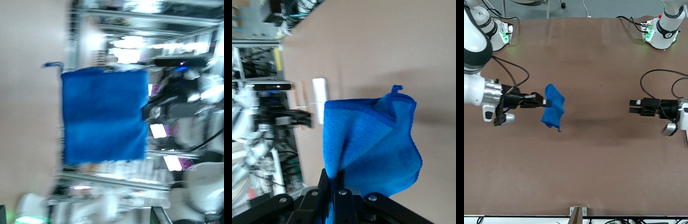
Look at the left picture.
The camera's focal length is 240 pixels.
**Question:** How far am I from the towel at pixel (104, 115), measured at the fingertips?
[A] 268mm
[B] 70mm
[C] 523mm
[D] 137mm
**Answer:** A

